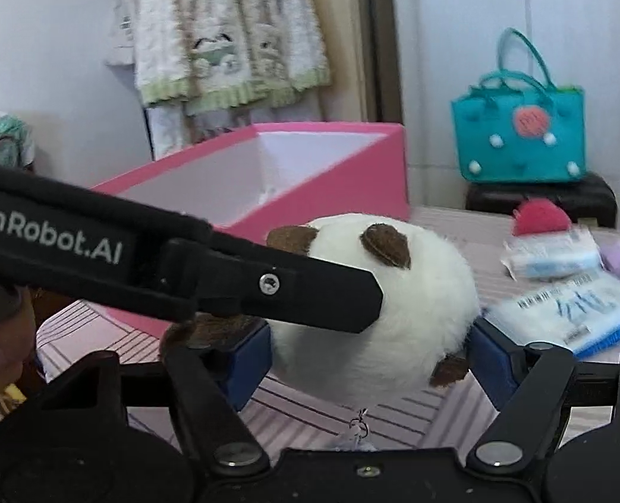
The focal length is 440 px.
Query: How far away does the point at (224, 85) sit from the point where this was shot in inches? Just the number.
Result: 41.1
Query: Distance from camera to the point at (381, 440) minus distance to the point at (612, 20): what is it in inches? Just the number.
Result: -21.1
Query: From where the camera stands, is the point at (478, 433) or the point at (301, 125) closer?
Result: point at (478, 433)
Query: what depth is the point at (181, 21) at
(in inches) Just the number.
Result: 36.5
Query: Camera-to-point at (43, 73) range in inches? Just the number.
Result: 47.6
